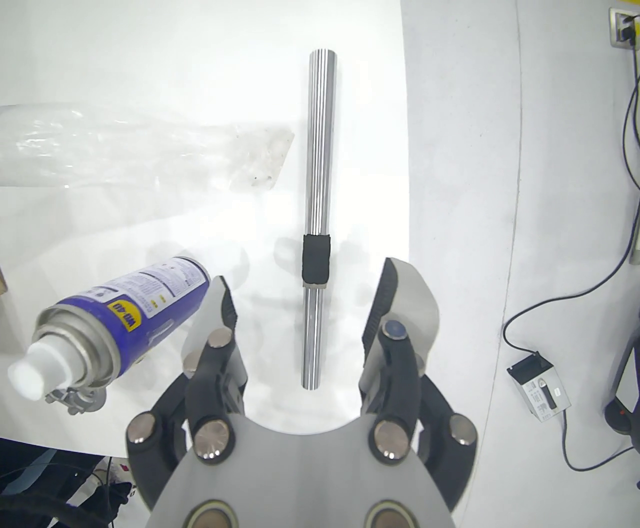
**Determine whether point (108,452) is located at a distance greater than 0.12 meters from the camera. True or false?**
True.

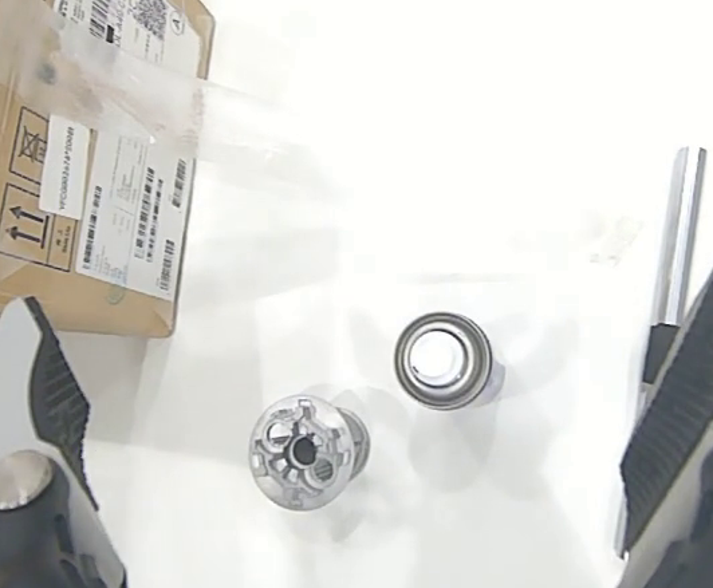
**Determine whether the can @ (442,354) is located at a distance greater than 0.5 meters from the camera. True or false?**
False.

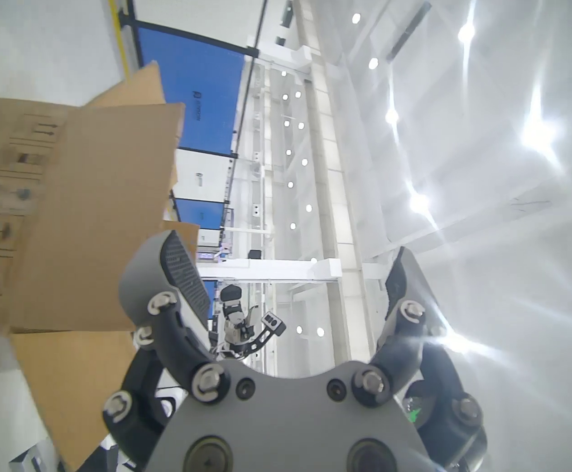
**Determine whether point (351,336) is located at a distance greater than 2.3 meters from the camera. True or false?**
True.

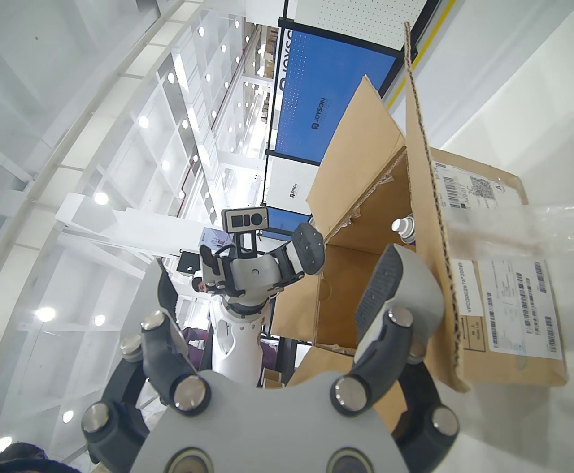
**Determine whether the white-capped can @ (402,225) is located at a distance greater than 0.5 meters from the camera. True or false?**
False.

